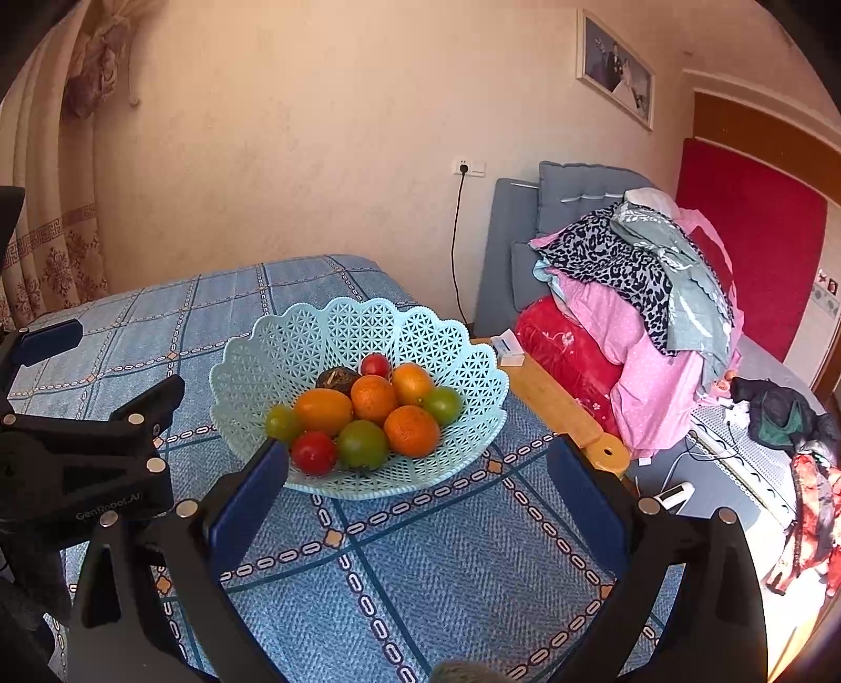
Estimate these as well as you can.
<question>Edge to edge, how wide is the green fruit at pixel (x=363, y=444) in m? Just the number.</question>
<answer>0.034</answer>
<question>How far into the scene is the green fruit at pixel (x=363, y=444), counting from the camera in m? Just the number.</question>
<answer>0.199</answer>
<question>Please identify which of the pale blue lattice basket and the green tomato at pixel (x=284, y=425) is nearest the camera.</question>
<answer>green tomato</answer>
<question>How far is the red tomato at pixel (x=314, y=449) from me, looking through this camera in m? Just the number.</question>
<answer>0.189</answer>
